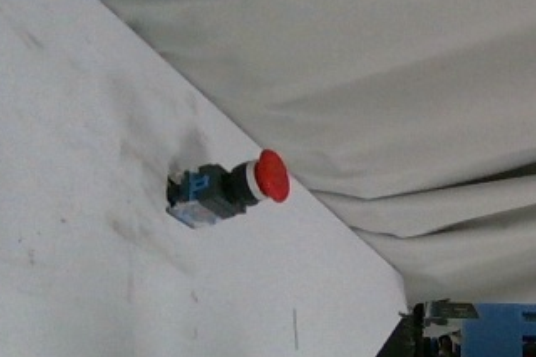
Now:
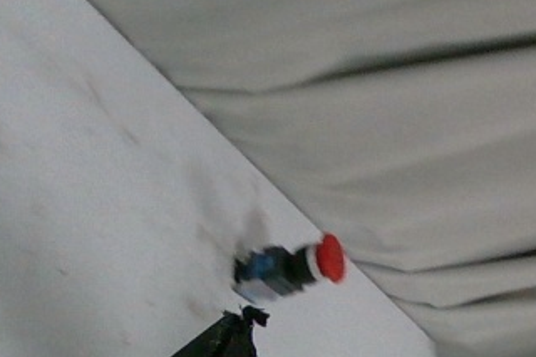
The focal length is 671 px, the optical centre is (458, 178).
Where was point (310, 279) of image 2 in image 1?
[251, 199]
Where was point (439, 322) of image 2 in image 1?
[404, 253]
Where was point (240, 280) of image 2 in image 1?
[174, 202]
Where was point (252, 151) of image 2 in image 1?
[186, 66]
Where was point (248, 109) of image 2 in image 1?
[175, 15]
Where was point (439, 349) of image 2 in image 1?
[407, 282]
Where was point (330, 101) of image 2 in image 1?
[264, 3]
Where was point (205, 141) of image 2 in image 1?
[130, 52]
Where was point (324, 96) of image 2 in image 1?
out of view
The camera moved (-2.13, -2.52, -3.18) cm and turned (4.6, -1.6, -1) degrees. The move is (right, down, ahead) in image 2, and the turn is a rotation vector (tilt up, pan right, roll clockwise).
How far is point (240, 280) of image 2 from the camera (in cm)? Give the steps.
In image 1: (174, 202)
Lens distortion: small
Without the rotation = (174, 202) rotated by (-4.6, 1.6, 1) degrees = (193, 251)
Parallax in x = 193 - 240 = -47 px
Pixels from centre = 193 - 458 = -265 px
Depth = (focal length × move right - pixels from centre × move ahead) / parallax = (671 × (-2.13) - (-265) × (-3.18)) / (-47) = (-1429.23 - 842.7) / (-47) = -2271.93 / (-47) = 48.3 cm
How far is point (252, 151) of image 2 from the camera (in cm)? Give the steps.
In image 1: (186, 66)
Lens distortion: small
Without the rotation = (186, 66) rotated by (-4.6, 1.6, 1) degrees = (212, 117)
Parallax in x = 212 - 252 = -40 px
Pixels from centre = 212 - 458 = -246 px
Depth = (focal length × move right - pixels from centre × move ahead) / parallax = (671 × (-2.13) - (-246) × (-3.18)) / (-40) = (-1429.23 - 782.28) / (-40) = -2211.51 / (-40) = 55.3 cm
